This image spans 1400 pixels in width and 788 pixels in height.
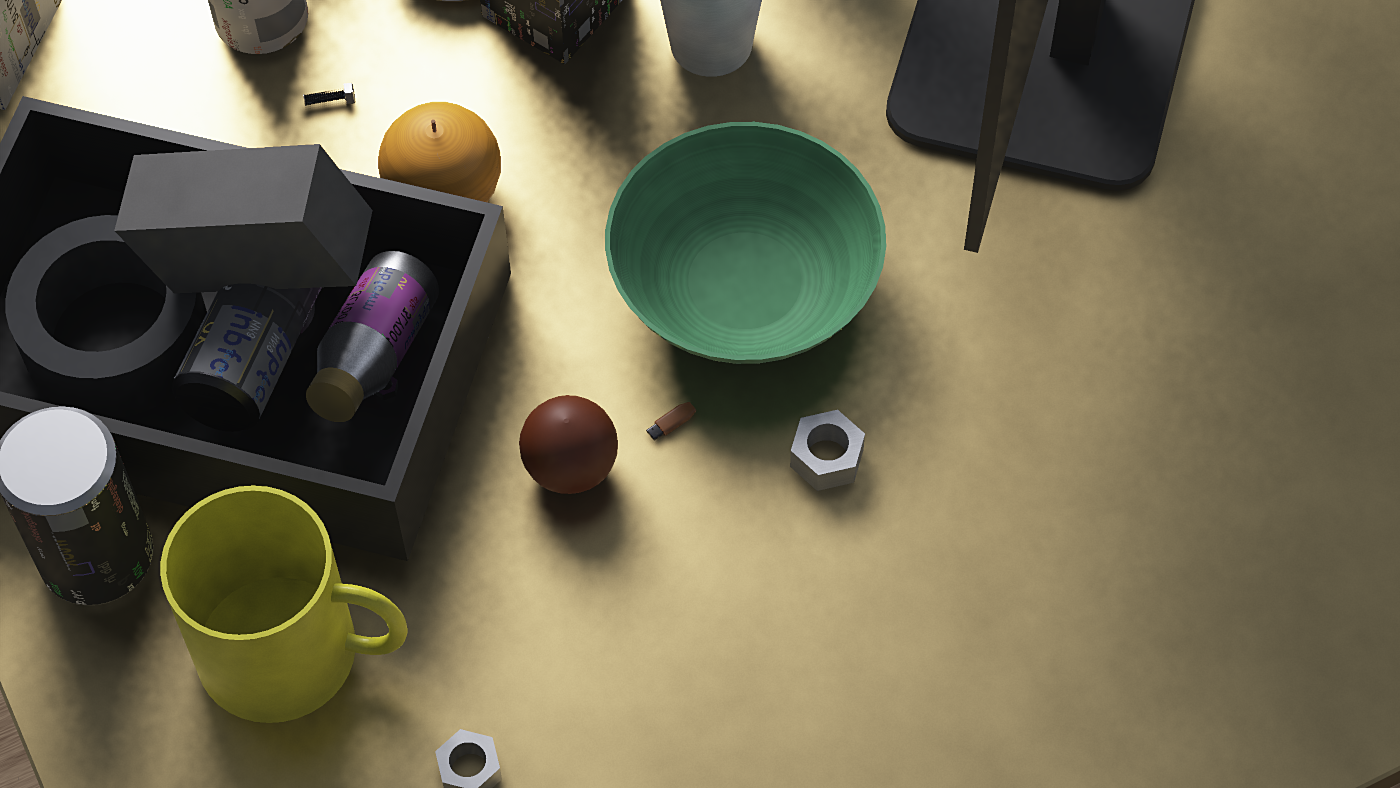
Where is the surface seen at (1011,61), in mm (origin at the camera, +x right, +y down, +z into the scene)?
(157, -168, 1417)

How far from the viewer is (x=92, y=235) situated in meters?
1.655

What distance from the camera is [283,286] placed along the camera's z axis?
5.278ft

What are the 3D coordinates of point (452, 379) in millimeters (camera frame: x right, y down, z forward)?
(-142, -8, 1611)

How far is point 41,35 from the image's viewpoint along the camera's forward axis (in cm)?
178.5

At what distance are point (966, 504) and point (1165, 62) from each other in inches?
13.19

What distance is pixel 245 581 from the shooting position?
5.224 ft

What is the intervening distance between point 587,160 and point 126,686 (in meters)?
0.432

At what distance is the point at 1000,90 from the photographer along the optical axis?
1.402m

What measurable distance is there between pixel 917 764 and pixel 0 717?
1250 mm

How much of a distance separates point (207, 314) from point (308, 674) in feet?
0.749

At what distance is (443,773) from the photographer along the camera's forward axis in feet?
5.006

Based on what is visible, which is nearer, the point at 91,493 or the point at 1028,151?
the point at 91,493

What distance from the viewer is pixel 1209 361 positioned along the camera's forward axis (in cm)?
166.8

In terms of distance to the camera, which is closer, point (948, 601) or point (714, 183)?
point (948, 601)

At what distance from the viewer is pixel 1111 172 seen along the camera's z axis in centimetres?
172.1

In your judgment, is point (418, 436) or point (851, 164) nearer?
point (418, 436)

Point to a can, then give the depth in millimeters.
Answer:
(240, 353), 1585 millimeters
